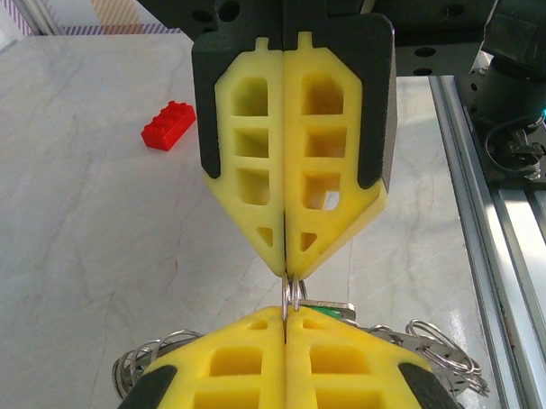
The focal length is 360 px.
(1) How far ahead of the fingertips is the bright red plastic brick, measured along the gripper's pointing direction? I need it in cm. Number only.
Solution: 33.7
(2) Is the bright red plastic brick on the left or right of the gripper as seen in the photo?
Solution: left
